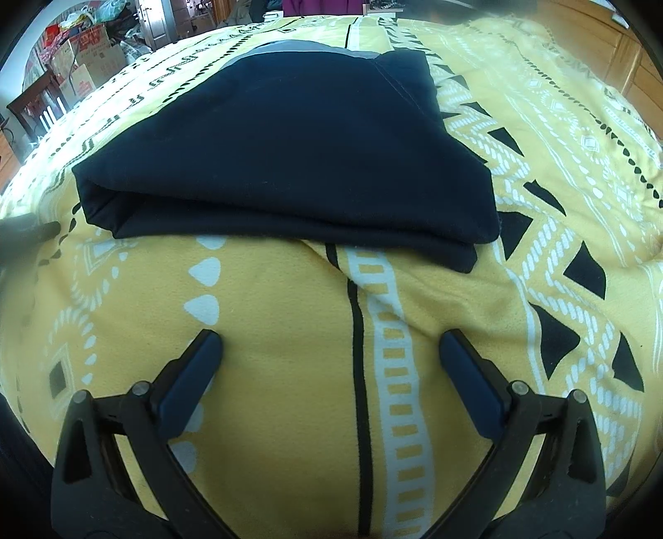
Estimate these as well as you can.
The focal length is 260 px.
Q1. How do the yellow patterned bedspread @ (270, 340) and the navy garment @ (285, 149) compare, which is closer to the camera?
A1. the yellow patterned bedspread

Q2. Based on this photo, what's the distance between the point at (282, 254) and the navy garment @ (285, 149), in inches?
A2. 2.2 in

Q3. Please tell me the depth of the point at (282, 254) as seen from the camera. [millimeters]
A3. 118 mm

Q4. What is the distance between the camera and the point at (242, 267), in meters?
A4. 0.115 m

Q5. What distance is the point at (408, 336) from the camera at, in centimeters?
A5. 10.2 cm

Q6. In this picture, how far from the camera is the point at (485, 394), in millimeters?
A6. 64 mm

